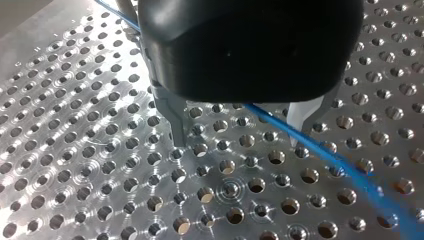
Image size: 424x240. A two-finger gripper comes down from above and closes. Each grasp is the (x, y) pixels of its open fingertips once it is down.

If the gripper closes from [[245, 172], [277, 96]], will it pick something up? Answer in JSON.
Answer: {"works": true}

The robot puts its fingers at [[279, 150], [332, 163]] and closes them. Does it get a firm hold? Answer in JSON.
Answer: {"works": false, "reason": "too_narrow"}

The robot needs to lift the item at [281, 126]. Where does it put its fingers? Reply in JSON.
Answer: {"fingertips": [[288, 175], [313, 135]]}

